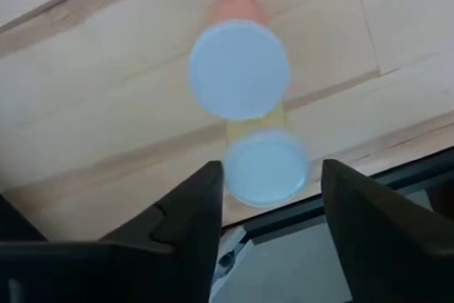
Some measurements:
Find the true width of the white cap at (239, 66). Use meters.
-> 0.024 metres
